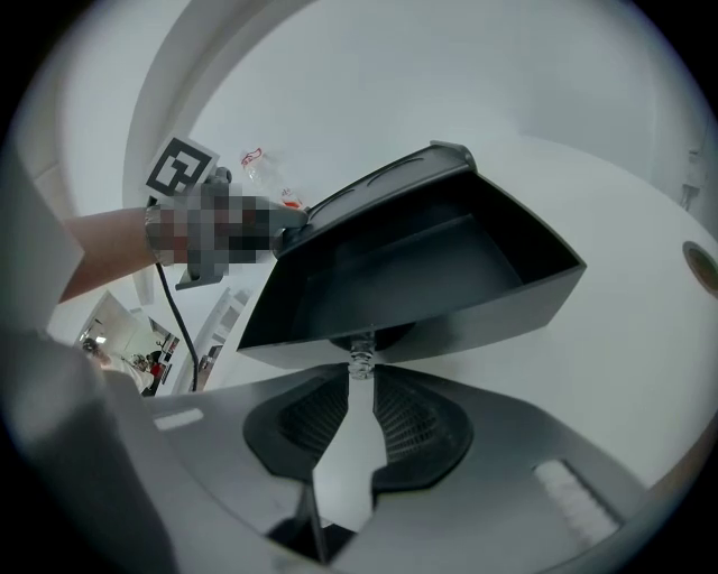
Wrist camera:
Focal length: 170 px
Distance of point column 258, row 191 from the lens? I need it in centimeters.
The camera is 40.0 cm from point column 258, row 191.
distance camera point column 427, row 266
I need it in centimeters.
Depth: 16.2 cm.
Find the real distance, not the image one, between point column 348, row 260 and the drawer near column 415, row 270. I need it in centimeters.
9.7 cm or so.
Along the viewing direction, how far away is the drawer near column 415, row 270? I need it in centimeters.
Close to 16.6 cm.
